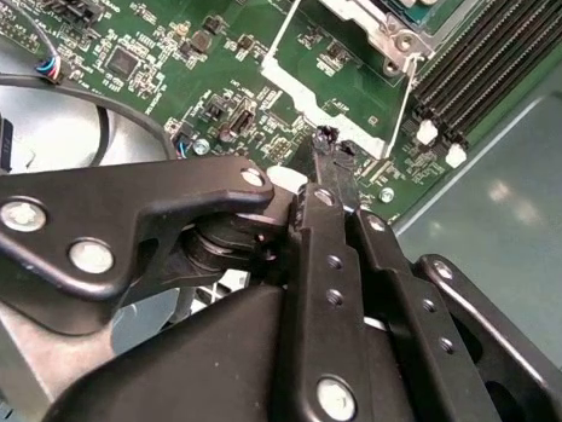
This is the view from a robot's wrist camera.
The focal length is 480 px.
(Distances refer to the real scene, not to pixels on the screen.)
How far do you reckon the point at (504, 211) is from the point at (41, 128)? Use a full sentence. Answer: Taking depth into account, the point at (504, 211) and the point at (41, 128) are 230 millimetres apart.
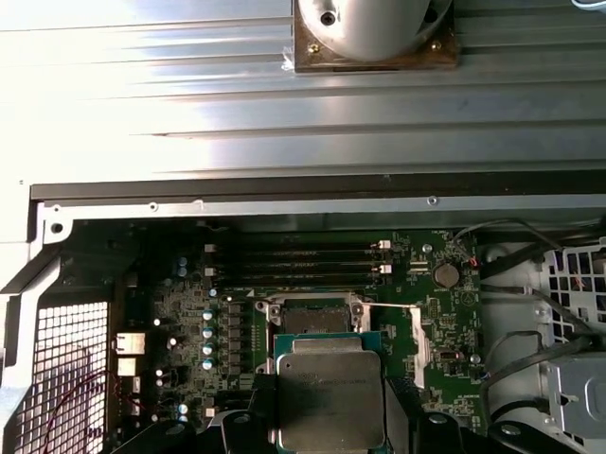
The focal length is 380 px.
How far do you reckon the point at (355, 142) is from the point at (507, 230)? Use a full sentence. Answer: Taking depth into account, the point at (355, 142) and the point at (507, 230) are 161 millimetres apart.
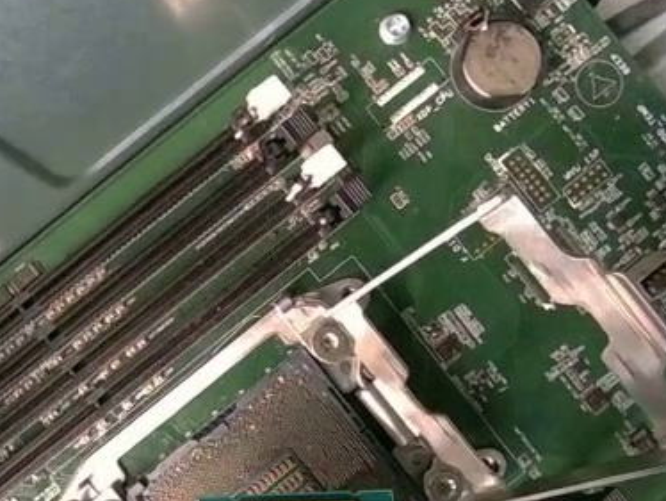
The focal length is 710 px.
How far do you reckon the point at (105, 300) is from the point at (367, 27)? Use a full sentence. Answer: Taking depth into account, the point at (105, 300) and the point at (367, 27) are 97 millimetres apart.
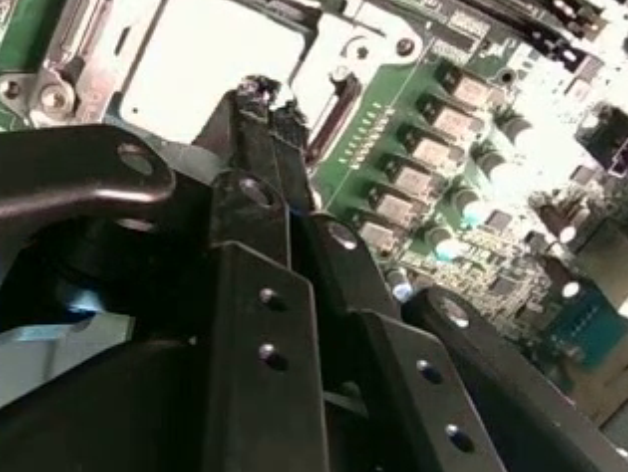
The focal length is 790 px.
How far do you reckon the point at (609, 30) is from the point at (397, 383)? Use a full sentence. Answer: Taking depth into account, the point at (609, 30) and the point at (397, 383) are 149 millimetres apart.
